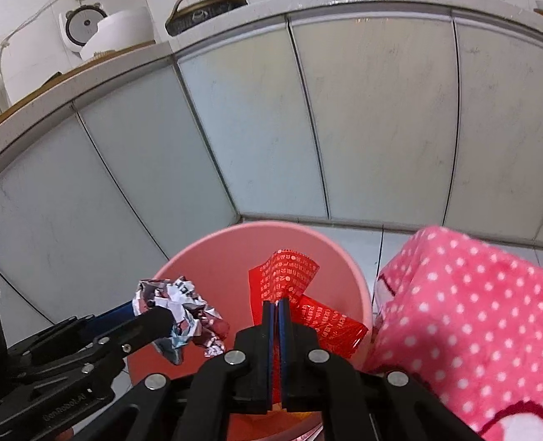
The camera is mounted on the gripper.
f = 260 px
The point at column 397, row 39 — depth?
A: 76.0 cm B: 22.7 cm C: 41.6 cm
C

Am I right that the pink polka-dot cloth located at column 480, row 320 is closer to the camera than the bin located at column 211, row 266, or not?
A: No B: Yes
B

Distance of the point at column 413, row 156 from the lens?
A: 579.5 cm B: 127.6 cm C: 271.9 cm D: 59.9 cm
D

